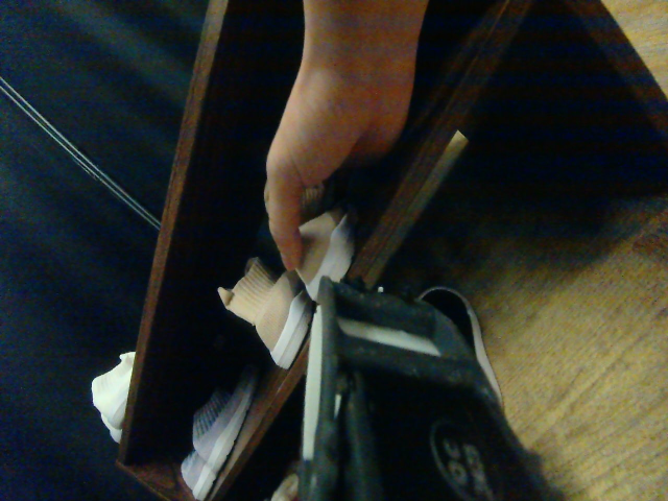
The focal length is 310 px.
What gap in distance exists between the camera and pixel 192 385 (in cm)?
38.5

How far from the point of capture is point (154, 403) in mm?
332

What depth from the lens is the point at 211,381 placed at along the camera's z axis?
1.280ft

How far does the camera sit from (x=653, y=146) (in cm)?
15.5

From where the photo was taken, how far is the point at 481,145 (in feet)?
1.17
